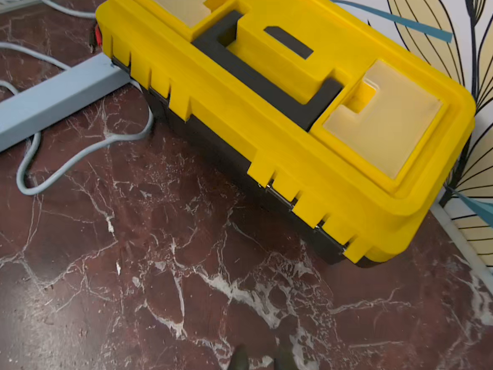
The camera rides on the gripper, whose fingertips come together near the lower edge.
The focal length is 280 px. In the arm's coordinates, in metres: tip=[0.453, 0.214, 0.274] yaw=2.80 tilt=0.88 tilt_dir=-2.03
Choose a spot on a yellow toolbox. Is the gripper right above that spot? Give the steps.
Yellow toolbox: at (340, 127)
Going straight down, the gripper lands at: (227, 335)
Gap right in the image ≈ 0.075 m
Gap up in the image ≈ 0.149 m
Image right, in the arm's axes = (cos(yaw), sin(yaw)) = (cos(2.80), sin(2.80)) = (-0.942, 0.335)
Image up, in the arm's axes = (-sin(yaw), cos(yaw)) = (-0.335, -0.942)
Move = gap right * image right + gap up * image up = 0.075 * (-0.942, 0.335) + 0.149 * (-0.335, -0.942) = (-0.121, -0.115) m
New position = tip + move = (0.453, 0.214) + (-0.121, -0.115) = (0.332, 0.099) m
Distance to move = sqrt((-0.121)^2 + (-0.115)^2) = 0.167 m
Lined up (within 0.02 m)? 0.167 >= 0.02, so no
